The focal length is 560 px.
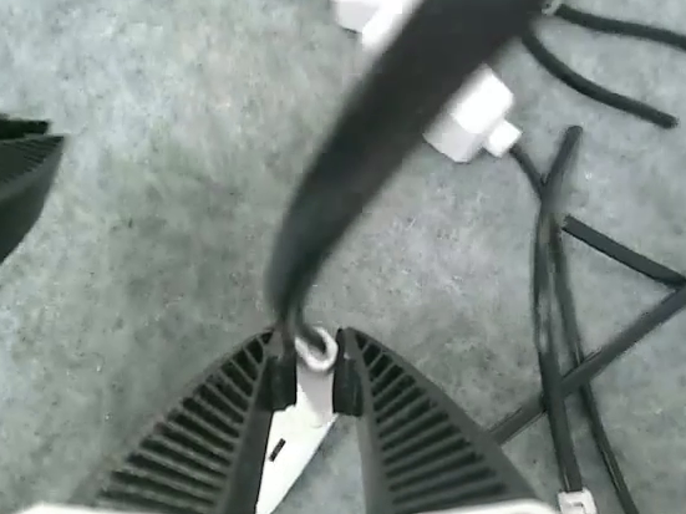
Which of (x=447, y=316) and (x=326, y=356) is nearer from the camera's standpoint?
(x=326, y=356)

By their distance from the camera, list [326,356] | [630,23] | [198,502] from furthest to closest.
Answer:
1. [630,23]
2. [326,356]
3. [198,502]

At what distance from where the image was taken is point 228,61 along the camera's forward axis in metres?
0.209

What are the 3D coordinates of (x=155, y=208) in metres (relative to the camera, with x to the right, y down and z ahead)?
(-0.066, -0.017, 0.198)

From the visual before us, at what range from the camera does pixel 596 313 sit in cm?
18.0

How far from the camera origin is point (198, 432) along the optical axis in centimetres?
9.3

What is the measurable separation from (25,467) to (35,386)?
0.082 ft

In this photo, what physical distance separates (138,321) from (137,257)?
2.2 cm

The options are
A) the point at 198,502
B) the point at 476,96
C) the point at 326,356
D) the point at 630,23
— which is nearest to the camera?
the point at 198,502

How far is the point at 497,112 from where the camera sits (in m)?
0.170

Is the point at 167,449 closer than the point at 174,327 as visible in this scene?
Yes

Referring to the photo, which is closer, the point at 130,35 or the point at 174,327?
the point at 174,327

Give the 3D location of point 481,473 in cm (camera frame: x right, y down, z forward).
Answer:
(2.1, 3.3, 8.6)

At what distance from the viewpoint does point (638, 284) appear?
18.1 cm

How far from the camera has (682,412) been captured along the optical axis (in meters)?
0.171

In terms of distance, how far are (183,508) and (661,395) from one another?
0.153 metres

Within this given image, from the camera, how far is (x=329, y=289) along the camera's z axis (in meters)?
0.188

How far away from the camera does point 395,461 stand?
90mm

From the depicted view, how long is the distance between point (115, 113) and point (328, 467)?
145 mm

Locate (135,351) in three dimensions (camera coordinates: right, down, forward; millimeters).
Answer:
(-68, 31, 187)

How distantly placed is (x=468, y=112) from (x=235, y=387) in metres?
0.112

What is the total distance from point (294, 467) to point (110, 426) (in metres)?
0.065

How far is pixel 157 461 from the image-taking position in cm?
8.6
